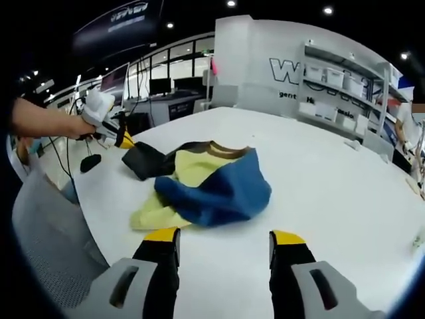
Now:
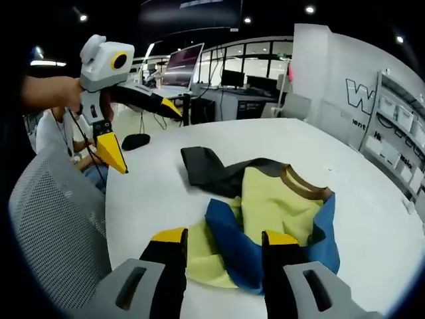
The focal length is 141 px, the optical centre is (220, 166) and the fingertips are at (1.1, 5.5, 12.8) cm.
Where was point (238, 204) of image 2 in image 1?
[176, 176]
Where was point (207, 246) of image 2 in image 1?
[160, 203]
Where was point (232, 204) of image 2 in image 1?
[171, 177]
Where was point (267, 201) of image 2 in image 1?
[197, 169]
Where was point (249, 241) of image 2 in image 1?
[186, 188]
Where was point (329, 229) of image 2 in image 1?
[255, 173]
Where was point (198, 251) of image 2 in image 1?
[154, 208]
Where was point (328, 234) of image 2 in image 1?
[253, 175]
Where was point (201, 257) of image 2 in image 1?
[157, 210]
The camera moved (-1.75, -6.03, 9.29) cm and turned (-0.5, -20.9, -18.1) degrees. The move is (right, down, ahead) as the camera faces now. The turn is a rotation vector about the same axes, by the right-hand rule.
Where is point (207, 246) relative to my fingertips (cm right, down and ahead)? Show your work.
Match in image 1: (160, 203)
Lens distortion: too large to triangulate
Depth ~ 16.3 cm
Right of the camera ~ -1.7 cm
Down from the camera ~ 10.5 cm
Offset = (right, down, depth) - fingertips = (-1.7, 10.5, 16.3) - (1.1, 5.5, 12.8) = (-2.8, 5.0, 3.5) cm
Would the fingertips close on that exact spot? no
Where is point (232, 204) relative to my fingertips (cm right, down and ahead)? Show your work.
Match in image 1: (171, 177)
Lens distortion: small
With the camera's turn undone = (171, 177) rotated by (0.5, 20.9, 18.1) degrees = (223, 168)
Disparity in y = 168 - 204 = -36 px
Pixels from centre = 168 - 166 = 2 px
Depth = (focal length * move down - pixels from centre * move ahead) / disparity = (141 * (-6.03) - 2 * 9.29) / (-36) = (-850.23 - 18.58) / (-36) = -868.81 / (-36) = 24.1 cm
Right of the camera ~ 2.1 cm
Down from the camera ~ 6.7 cm
Offset = (right, down, depth) - fingertips = (2.1, 6.7, 24.1) - (1.1, 5.5, 12.8) = (1.0, 1.2, 11.3) cm
Would the fingertips close on that exact spot? no
